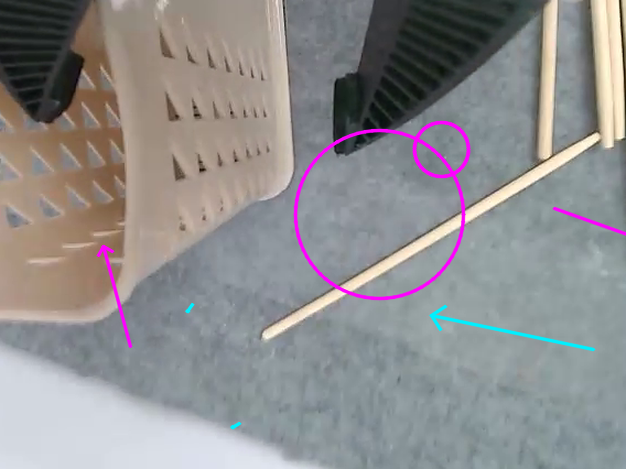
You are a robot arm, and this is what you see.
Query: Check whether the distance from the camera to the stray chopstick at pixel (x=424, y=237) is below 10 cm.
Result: no
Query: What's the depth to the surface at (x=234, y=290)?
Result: 28.0 cm or so.
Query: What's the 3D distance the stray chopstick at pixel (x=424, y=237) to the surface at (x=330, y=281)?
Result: Around 5.5 cm.
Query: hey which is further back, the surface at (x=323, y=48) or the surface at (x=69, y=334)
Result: The surface at (x=69, y=334) is more distant.
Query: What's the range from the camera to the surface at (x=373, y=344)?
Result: It's 27.3 cm away.
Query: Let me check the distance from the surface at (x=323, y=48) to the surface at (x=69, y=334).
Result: Best guess: 22.7 cm.
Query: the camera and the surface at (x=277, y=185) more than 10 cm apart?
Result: yes
